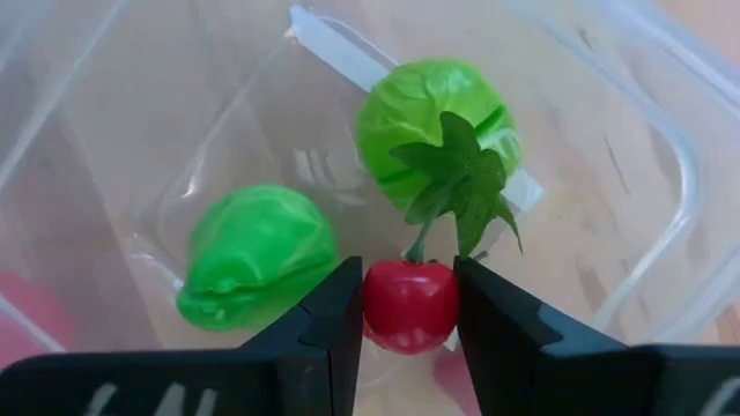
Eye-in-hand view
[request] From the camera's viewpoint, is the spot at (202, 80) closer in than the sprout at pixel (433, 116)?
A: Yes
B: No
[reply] B: No
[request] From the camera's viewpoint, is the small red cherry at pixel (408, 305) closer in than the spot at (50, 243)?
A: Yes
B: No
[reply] A: Yes
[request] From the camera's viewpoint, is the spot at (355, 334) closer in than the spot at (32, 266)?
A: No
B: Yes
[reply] B: Yes
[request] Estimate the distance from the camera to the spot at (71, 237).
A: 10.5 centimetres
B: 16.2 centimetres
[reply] B: 16.2 centimetres
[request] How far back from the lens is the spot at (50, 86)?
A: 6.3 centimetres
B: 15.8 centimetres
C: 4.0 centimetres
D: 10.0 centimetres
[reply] B: 15.8 centimetres
